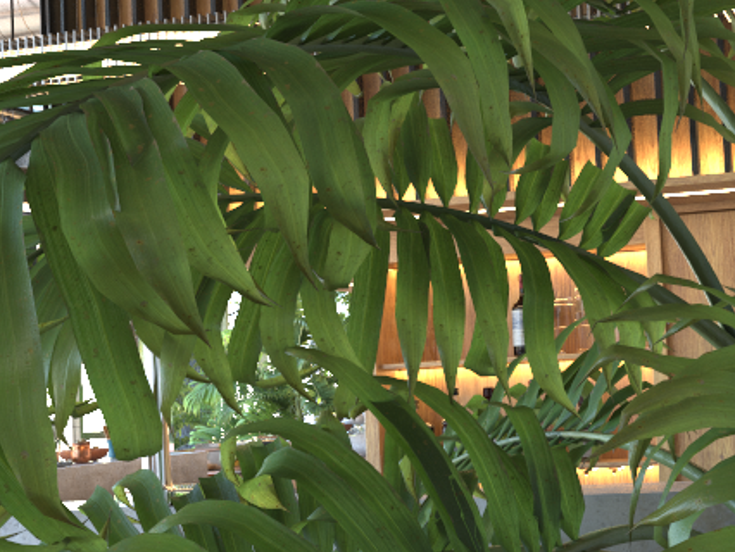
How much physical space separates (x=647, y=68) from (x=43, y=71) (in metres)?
0.65

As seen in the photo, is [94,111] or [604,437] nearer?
[94,111]

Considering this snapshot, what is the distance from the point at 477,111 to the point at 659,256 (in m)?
4.26

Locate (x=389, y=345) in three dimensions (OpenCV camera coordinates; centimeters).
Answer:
(8, 26, 567)

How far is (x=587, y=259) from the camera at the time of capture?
1.83 metres

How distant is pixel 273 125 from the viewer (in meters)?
0.95

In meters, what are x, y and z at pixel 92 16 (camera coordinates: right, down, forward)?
(-0.97, -0.92, 5.52)

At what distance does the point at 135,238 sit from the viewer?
0.88m

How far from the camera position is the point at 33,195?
3.30ft

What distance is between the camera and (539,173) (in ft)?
6.61

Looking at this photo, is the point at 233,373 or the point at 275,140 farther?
the point at 233,373

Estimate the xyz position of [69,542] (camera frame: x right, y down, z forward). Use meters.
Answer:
(-0.19, 0.17, 1.00)

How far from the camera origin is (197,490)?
6.62 feet

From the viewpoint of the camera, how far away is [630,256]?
546 cm

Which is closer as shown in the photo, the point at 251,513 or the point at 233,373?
the point at 251,513

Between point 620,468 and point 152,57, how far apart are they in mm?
4382

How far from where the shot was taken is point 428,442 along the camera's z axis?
1.58 metres

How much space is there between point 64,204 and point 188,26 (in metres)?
0.53

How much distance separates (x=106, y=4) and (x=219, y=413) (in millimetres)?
9541

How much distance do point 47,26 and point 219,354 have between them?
4207mm

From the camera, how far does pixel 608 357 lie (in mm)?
1188

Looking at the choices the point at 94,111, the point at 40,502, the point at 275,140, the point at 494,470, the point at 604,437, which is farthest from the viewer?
the point at 604,437

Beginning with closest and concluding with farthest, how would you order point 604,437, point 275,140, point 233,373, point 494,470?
point 275,140, point 494,470, point 233,373, point 604,437
